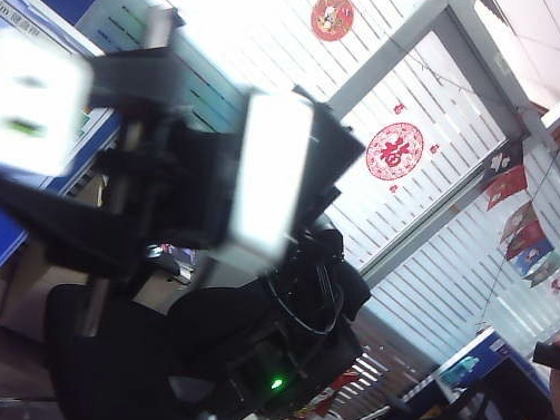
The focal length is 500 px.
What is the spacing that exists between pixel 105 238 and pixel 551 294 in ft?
8.94

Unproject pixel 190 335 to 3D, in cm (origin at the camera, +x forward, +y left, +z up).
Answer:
(153.4, 27.1, -38.4)

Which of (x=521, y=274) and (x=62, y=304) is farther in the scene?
(x=521, y=274)

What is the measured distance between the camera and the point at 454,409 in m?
2.19

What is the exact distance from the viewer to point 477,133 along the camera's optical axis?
206.1 centimetres

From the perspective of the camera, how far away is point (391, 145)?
2019mm

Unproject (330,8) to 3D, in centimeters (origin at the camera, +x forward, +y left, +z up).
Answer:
(173.9, -17.0, 68.3)

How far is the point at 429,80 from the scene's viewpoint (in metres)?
1.93

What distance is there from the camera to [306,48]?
5.831 ft

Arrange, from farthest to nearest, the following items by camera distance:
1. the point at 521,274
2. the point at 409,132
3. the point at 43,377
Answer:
the point at 521,274
the point at 409,132
the point at 43,377

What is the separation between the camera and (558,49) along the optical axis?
2650 mm

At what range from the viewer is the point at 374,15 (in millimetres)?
1784

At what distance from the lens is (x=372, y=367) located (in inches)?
97.91

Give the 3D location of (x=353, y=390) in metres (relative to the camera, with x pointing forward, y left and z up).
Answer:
(2.517, -0.368, -0.903)

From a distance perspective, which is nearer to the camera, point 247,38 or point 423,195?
point 247,38

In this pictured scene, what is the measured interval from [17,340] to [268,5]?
53.17 inches

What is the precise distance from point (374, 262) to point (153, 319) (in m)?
1.05

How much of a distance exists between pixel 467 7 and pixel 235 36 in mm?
835

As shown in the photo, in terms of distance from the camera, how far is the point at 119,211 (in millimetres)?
231

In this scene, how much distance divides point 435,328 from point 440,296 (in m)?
0.19

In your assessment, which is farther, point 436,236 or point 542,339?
point 542,339

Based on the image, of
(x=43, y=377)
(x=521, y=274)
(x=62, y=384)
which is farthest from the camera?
(x=521, y=274)

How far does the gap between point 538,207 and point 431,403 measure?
1.07 metres
